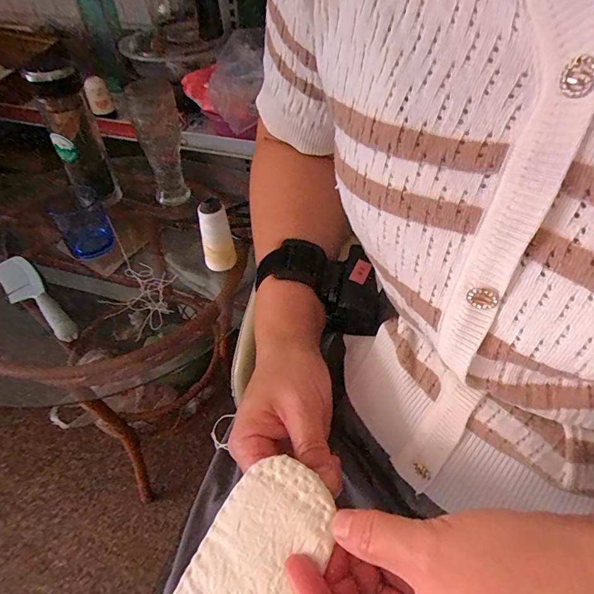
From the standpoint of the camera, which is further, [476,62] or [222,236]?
[222,236]

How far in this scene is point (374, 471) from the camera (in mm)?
288

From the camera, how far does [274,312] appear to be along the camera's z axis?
11.90 inches

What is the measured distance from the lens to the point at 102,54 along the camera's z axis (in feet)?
2.912

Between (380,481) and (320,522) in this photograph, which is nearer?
(320,522)

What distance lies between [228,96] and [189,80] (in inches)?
7.51

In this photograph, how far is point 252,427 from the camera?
0.251m

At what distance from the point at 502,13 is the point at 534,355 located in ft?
0.428

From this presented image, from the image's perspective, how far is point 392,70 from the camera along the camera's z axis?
0.586 feet

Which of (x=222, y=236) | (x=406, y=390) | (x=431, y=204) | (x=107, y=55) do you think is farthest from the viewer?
(x=107, y=55)

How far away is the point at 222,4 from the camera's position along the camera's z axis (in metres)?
0.883

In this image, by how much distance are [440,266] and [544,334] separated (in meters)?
0.050

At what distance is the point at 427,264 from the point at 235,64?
0.744 metres

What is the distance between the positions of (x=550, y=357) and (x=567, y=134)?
0.277 feet

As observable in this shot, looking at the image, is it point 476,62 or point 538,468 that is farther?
point 538,468

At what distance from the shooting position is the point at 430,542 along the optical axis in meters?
0.152

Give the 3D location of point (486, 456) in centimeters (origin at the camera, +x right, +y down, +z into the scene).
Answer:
(10.6, 8.9, 23.1)

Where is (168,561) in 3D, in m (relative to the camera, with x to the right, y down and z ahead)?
(-0.250, 0.517, 0.808)

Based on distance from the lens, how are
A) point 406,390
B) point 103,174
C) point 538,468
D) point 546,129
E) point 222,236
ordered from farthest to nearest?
point 103,174, point 222,236, point 406,390, point 538,468, point 546,129

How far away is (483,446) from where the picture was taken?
0.756 feet

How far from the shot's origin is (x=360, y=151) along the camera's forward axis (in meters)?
0.202

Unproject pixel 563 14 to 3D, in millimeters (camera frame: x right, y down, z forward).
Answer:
(87, -93, 135)

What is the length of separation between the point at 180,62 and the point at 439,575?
93.6 centimetres
